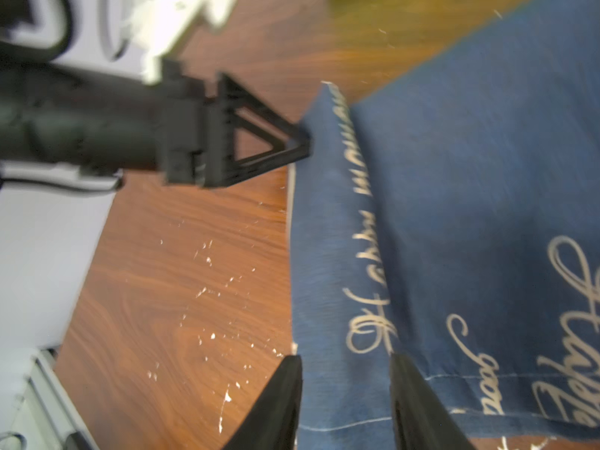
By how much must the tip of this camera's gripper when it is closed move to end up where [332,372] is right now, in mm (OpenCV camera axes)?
(9, 31, 55)

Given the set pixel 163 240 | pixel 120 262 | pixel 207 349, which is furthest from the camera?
pixel 120 262

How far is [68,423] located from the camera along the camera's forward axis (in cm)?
38.2

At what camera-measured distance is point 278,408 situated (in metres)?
0.069

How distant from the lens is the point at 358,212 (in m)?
0.166

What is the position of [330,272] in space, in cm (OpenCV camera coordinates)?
(2.1, 2.9, 16.5)

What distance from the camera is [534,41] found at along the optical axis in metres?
0.139

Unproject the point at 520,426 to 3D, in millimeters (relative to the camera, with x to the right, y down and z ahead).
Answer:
(107, 91, 111)

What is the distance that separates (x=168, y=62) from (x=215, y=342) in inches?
8.74

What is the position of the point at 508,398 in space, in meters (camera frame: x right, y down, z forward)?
(0.105, 0.081, 0.116)

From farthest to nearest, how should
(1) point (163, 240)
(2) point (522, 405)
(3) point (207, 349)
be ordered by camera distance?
(1) point (163, 240)
(3) point (207, 349)
(2) point (522, 405)

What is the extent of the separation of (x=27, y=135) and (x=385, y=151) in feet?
0.700

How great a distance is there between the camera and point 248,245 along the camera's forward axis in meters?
0.264

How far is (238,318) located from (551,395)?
22.6cm

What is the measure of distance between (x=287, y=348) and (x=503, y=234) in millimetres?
172

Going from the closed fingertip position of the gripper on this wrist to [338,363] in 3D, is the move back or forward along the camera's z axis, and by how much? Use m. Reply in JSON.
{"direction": "forward", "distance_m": 0.055}

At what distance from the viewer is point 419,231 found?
6.33 inches

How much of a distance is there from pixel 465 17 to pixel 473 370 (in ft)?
0.774

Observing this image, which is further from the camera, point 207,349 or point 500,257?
point 207,349

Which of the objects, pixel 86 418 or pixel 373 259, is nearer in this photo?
pixel 373 259

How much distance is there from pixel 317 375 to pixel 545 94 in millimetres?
205

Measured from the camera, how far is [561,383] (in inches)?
4.11

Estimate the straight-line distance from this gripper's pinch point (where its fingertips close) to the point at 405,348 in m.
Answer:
0.079

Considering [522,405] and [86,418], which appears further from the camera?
[86,418]

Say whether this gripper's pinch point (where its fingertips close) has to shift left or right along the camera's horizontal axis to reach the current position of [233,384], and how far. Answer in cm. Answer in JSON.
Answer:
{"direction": "left", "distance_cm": 6.9}

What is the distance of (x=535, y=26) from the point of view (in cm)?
14.1

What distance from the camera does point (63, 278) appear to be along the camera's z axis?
490 millimetres
